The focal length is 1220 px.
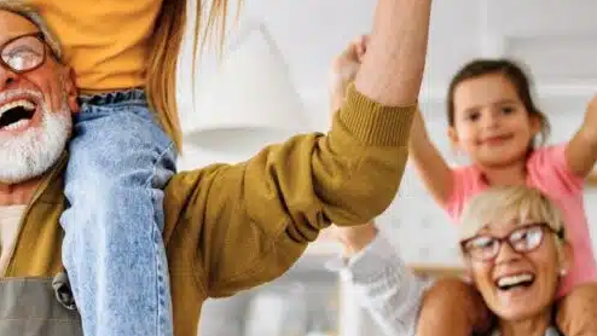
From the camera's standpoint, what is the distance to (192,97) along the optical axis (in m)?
1.72

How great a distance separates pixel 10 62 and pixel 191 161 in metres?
4.30

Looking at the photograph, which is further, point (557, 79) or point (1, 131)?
point (557, 79)

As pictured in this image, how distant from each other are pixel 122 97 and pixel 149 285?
276mm

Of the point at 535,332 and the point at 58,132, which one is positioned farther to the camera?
the point at 535,332

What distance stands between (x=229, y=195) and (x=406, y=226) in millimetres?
4256

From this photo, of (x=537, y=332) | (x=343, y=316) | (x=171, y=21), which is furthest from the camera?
(x=343, y=316)

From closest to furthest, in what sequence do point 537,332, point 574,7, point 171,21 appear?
point 171,21 → point 537,332 → point 574,7

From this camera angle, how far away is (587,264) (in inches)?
93.9

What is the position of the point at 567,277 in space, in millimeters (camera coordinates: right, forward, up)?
(475, 2210, -192)

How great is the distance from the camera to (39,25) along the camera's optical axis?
1.32 meters

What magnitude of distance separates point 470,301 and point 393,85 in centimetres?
101

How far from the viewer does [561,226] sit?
2069 millimetres

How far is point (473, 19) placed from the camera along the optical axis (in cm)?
452

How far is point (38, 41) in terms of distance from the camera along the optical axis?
4.25 feet

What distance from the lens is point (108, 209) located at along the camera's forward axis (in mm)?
1148

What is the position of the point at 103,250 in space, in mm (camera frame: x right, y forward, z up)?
(-181, 1129, -77)

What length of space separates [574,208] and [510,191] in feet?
1.36

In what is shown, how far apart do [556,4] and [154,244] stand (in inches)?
133

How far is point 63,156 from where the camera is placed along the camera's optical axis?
50.5 inches

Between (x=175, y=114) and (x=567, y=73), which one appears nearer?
(x=175, y=114)

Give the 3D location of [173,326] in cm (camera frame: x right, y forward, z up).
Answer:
(-12, 121, -16)

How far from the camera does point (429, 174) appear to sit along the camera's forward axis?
7.52 feet
